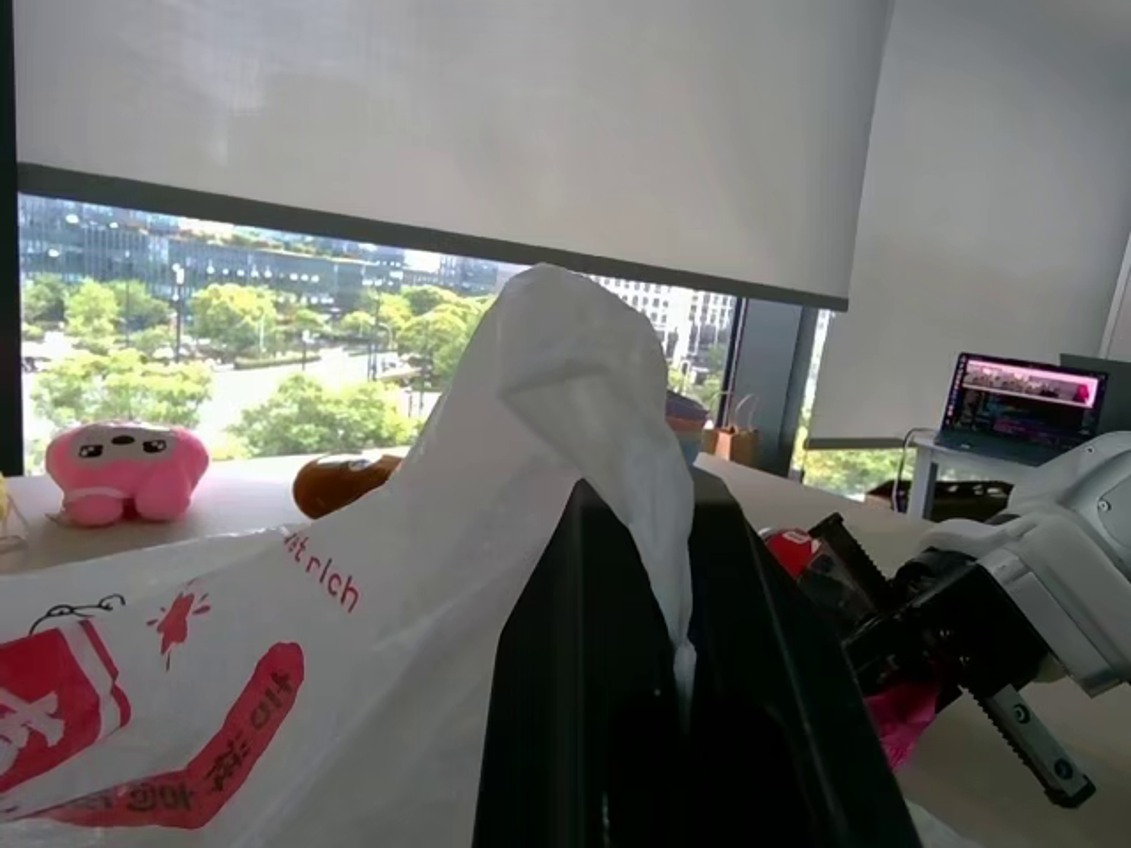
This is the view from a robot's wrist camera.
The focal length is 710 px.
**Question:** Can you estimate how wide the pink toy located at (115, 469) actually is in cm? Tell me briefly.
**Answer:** I'd estimate 6.5 cm.

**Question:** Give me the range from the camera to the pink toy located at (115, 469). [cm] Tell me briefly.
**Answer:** 48.4 cm, roughly.

